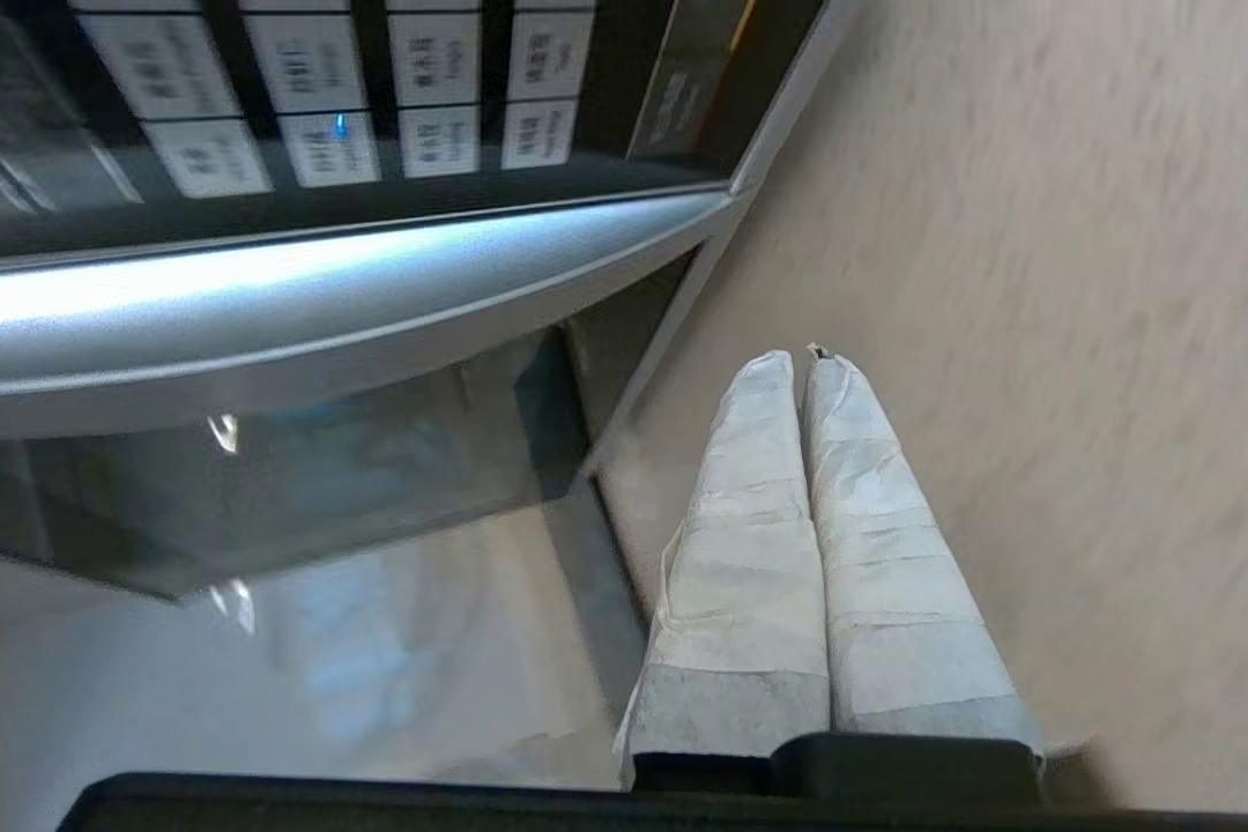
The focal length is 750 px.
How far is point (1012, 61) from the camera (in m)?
0.167
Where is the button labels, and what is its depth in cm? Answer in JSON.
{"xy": [316, 93], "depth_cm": 13.6}
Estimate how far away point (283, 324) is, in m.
0.161
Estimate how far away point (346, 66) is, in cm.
13.3
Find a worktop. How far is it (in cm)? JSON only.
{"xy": [1136, 348], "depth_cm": 15.7}
